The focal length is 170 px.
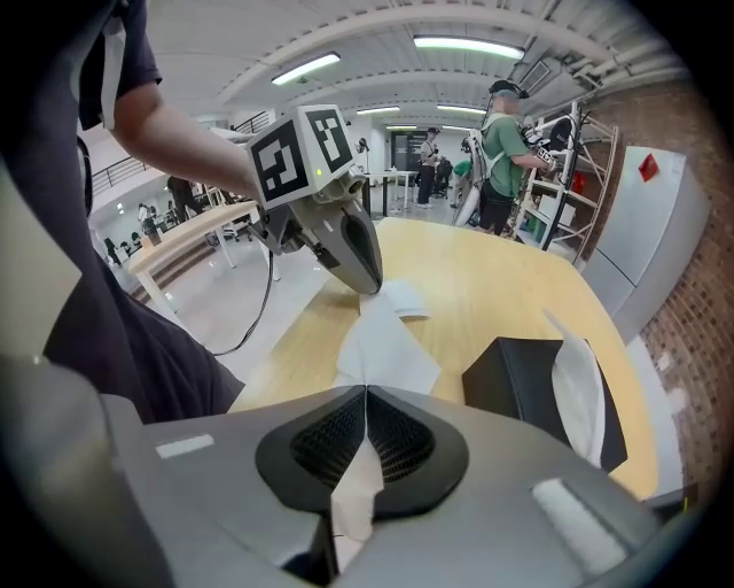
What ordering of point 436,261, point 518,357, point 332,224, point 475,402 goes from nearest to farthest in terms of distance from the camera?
point 518,357
point 475,402
point 332,224
point 436,261

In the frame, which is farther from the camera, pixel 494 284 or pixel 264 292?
pixel 264 292

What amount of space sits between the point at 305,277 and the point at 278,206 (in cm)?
160.9

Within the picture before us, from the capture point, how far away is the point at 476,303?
0.751 ft

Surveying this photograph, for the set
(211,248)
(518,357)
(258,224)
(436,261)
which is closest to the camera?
(518,357)

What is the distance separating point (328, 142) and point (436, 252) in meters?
0.294

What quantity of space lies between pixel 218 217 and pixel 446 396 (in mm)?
1498

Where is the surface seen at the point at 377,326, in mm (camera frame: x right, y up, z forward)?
(12, -30, 188)

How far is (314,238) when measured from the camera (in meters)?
0.152

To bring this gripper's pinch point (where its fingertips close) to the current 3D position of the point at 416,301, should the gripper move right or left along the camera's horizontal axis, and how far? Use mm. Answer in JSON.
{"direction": "right", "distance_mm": 75}

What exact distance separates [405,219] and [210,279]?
2.423 meters

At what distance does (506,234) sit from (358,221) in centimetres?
337.6

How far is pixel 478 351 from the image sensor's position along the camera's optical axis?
0.173 metres

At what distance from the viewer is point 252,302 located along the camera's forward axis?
1.397 metres

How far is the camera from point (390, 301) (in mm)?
219

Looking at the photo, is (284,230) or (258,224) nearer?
(284,230)

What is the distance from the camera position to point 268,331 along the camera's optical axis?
1162mm

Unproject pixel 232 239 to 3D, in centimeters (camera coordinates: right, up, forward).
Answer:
(-253.5, 113.7, 272.3)

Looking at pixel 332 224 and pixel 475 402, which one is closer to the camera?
pixel 475 402

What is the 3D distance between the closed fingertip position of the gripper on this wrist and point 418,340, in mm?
105

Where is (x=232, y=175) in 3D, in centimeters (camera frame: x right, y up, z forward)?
(-16.3, 15.1, 15.4)

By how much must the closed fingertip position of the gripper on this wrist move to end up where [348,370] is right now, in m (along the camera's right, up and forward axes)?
(-0.010, -0.013, 0.050)

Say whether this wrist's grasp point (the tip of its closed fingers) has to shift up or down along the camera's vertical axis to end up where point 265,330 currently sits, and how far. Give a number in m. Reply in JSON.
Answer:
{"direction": "down", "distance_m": 0.171}

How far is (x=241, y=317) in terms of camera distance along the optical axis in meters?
1.269

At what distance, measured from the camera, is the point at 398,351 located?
0.529 feet

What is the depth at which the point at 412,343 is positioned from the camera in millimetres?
175

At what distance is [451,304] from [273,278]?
178.4cm
